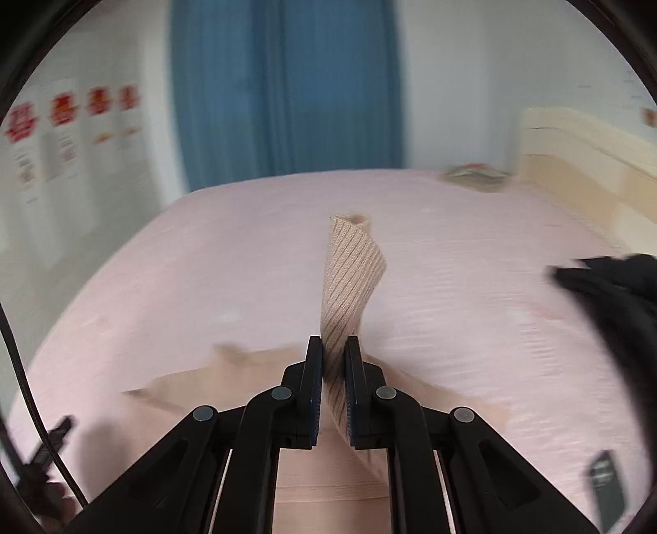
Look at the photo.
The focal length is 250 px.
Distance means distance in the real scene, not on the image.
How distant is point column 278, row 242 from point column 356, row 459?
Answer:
54.4 cm
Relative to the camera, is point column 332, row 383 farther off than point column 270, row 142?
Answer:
no
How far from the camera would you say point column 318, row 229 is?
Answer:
69.4 cm
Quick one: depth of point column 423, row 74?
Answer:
137.2 cm
